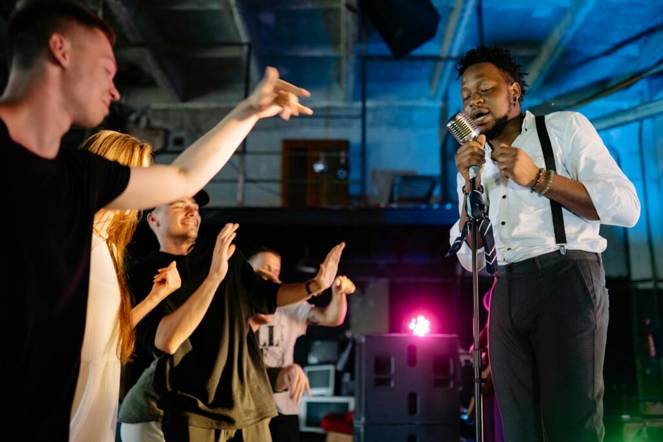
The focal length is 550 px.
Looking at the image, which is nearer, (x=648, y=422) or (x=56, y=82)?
(x=56, y=82)

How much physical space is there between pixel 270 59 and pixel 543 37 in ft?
15.8

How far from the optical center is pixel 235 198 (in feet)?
36.3

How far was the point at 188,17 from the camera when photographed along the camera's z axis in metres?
8.83

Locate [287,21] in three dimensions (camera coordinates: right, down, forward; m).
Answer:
(-0.72, -3.23, 8.93)

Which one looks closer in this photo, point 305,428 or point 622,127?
point 622,127

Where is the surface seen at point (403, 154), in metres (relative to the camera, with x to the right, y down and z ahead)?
(1.45, -1.36, 11.22)

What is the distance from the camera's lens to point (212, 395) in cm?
206

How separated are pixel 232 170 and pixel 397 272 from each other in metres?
3.97

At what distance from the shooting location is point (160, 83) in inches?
401

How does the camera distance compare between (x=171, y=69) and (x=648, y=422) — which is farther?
(x=171, y=69)

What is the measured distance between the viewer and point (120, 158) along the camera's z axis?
6.29 feet

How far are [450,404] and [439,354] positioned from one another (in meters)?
0.38

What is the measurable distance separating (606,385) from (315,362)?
4054 mm

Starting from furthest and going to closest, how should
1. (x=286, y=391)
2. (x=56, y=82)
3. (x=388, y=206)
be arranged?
(x=388, y=206), (x=286, y=391), (x=56, y=82)

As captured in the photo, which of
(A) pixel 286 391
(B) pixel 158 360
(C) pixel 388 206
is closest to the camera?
(B) pixel 158 360

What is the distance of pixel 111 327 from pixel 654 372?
672 cm

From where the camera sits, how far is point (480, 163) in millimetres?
1853

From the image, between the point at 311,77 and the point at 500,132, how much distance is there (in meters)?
9.28

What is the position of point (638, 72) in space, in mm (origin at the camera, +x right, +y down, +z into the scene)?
(3784, -1830, 6812)

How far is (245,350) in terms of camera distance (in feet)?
7.20

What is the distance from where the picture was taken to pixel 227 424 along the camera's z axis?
2041 millimetres

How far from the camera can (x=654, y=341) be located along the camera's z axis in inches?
241
